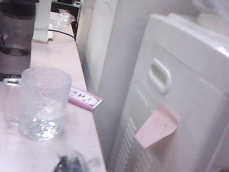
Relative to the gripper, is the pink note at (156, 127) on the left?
no
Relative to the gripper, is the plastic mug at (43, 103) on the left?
yes
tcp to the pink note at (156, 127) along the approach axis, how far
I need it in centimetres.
Roughly 24.4 cm ahead of the tips.
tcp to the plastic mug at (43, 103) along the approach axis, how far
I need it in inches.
Approx. 9.2 in.
